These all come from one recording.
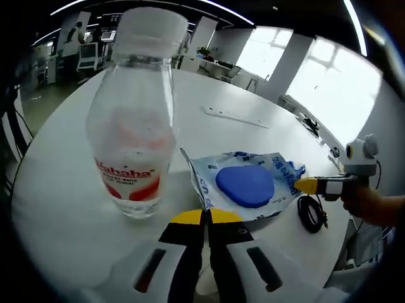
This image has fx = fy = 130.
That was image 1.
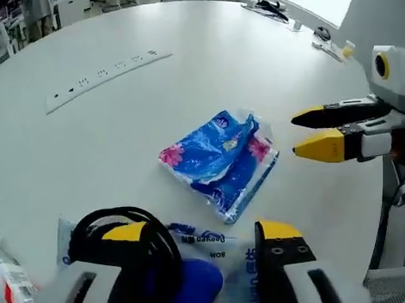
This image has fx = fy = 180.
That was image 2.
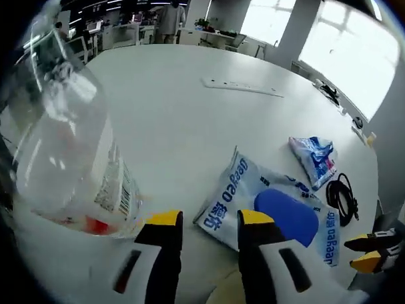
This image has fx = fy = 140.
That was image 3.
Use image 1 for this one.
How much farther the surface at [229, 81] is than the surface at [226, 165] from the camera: 2.50 metres.
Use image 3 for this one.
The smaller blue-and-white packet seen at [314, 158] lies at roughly 0.18 metres from the camera.
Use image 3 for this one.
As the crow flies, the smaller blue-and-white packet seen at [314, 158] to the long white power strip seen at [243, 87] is 0.27 metres.
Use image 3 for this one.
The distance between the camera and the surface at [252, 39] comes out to 2.71 metres.
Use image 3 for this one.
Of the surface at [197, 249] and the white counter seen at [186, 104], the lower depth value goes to the surface at [197, 249].
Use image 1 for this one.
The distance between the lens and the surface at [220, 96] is 0.56 metres.
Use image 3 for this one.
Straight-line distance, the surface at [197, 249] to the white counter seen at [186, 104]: 0.23 metres.
